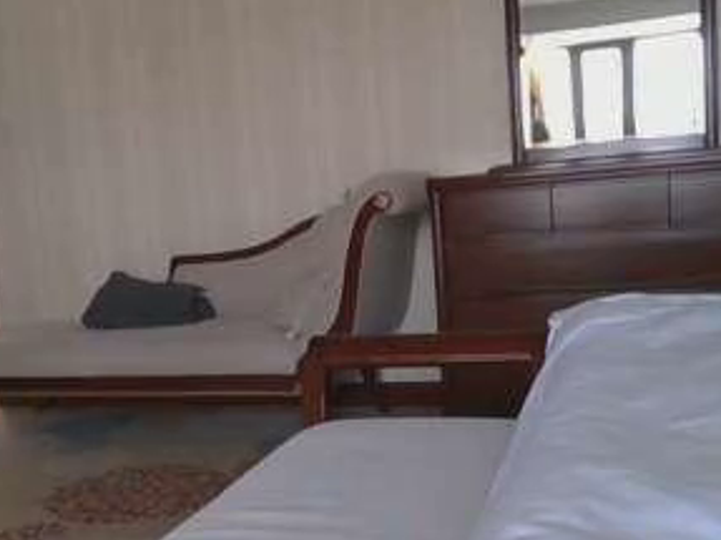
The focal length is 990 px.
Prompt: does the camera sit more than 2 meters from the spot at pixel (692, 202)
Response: Yes

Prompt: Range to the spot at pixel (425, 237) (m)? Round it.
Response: About 3.6 meters

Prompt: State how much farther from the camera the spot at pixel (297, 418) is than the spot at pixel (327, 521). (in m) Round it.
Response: About 2.5 meters

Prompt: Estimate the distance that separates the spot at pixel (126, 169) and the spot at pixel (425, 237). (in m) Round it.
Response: About 1.3 meters

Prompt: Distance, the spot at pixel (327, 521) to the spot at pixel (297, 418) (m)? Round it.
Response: About 2.5 meters

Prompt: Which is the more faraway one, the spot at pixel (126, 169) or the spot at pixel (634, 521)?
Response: The spot at pixel (126, 169)

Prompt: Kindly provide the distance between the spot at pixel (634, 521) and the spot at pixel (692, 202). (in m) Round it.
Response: About 2.6 meters

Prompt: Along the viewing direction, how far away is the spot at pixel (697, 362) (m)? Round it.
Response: About 1.2 meters

